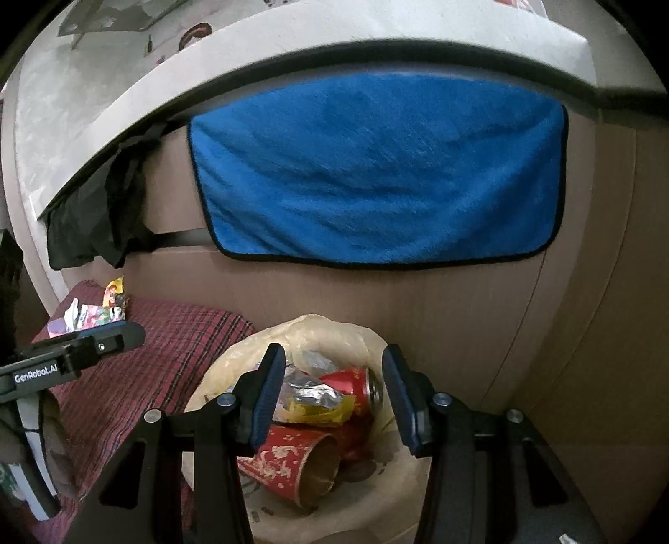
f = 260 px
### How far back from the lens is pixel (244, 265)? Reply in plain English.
Pixel (244, 265) has a depth from the camera of 28.0 cm.

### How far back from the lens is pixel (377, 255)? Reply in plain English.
Pixel (377, 255) has a depth from the camera of 21.9 cm.

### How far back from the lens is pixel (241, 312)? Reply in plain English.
Pixel (241, 312) has a depth from the camera of 32.5 cm.

